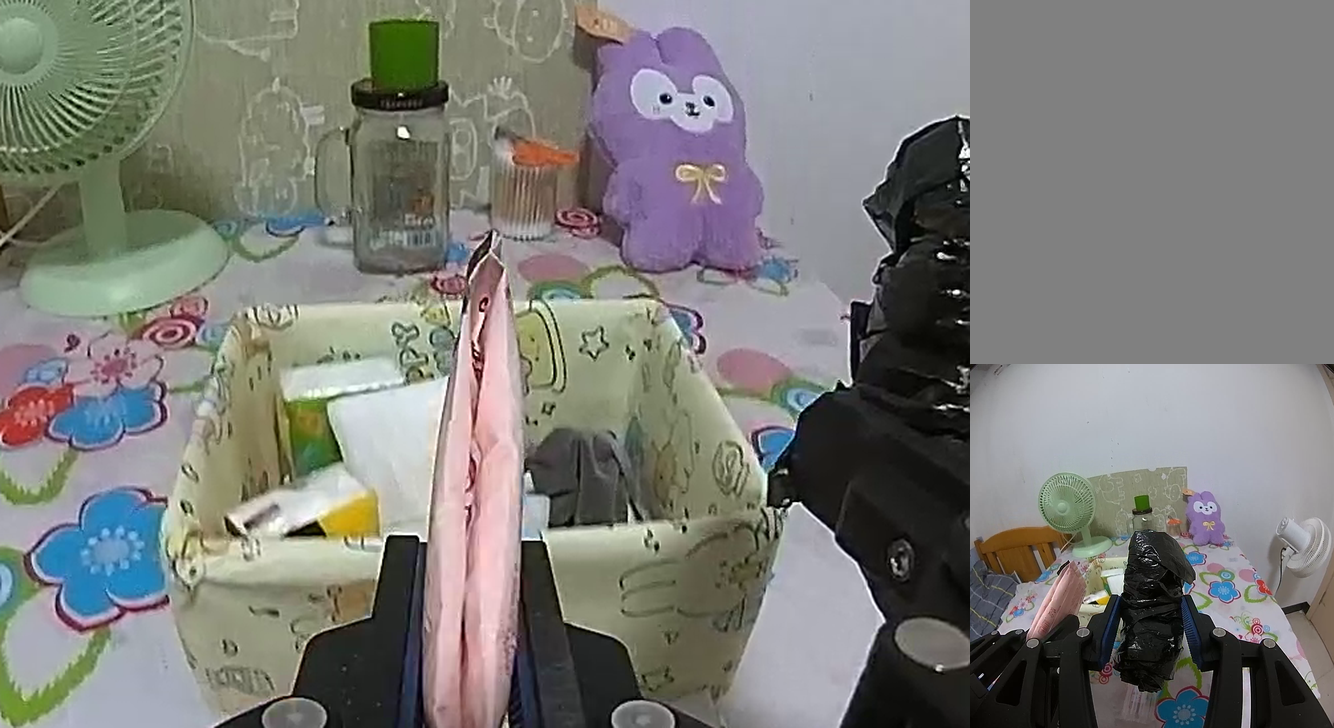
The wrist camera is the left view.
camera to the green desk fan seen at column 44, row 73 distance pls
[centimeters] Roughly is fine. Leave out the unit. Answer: 43
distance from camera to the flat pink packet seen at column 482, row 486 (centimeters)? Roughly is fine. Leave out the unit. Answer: 10
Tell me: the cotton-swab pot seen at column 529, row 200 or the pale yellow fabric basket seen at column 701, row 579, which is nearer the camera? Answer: pale yellow fabric basket
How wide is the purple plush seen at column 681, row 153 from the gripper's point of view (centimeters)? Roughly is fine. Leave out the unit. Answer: 13
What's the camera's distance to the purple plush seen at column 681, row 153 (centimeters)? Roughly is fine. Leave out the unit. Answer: 62
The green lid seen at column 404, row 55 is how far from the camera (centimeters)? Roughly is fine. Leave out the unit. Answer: 55
